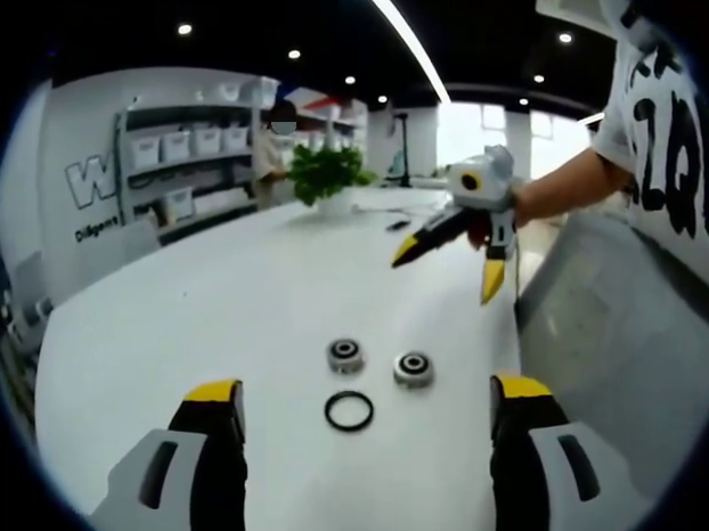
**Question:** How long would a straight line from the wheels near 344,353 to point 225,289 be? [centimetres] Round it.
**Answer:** 31

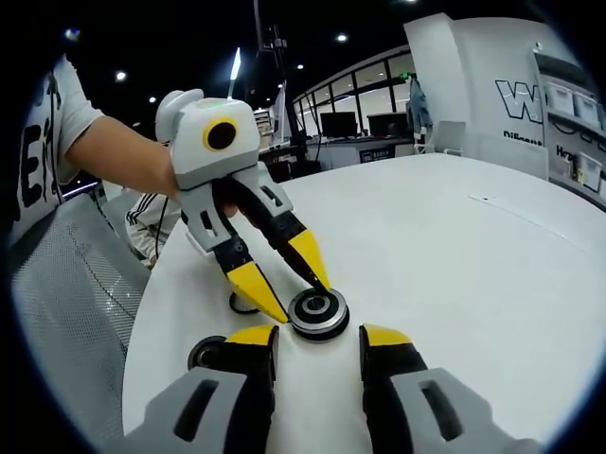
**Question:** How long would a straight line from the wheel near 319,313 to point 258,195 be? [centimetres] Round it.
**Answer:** 10

